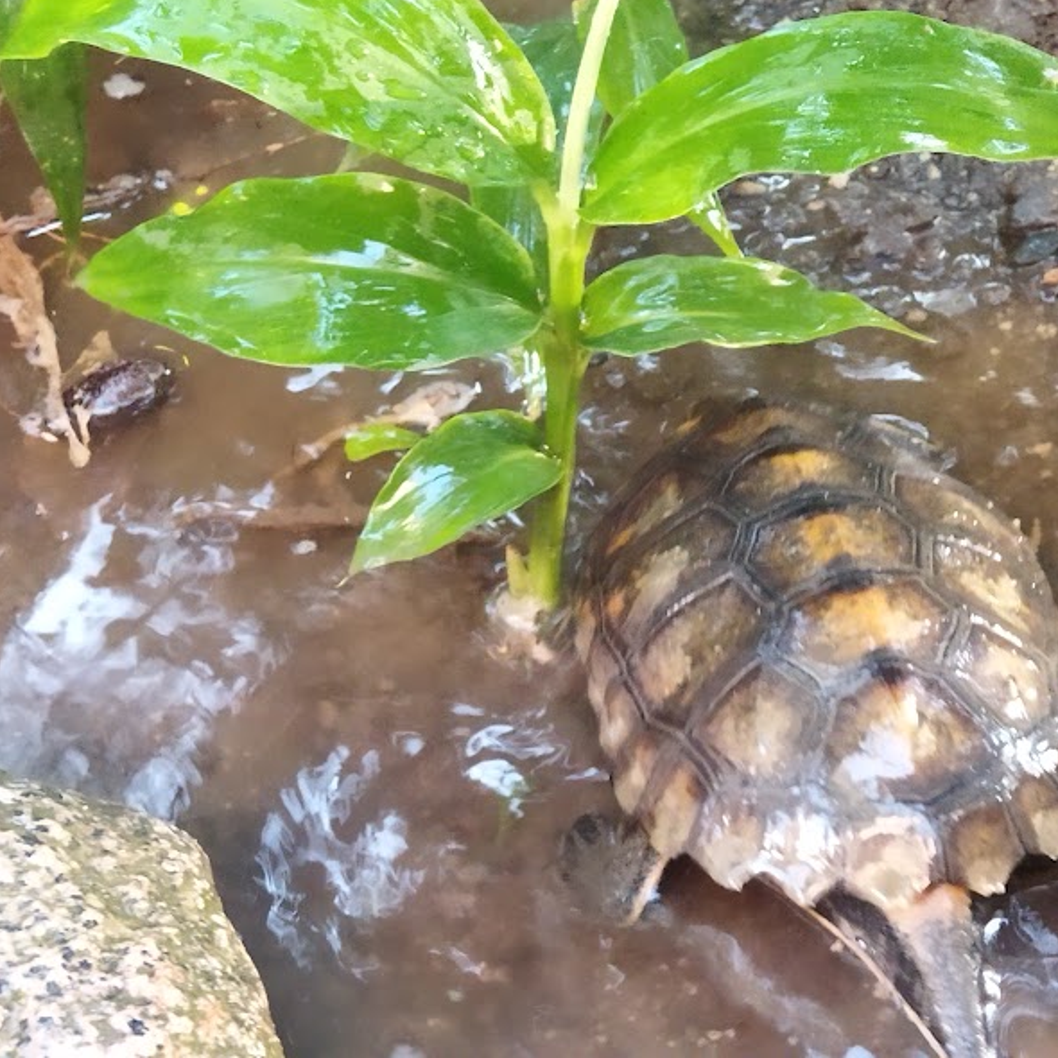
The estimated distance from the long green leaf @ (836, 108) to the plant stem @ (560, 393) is 13.9cm.
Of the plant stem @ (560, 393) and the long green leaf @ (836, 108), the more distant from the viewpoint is the plant stem.
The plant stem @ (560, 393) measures 1.0cm across.
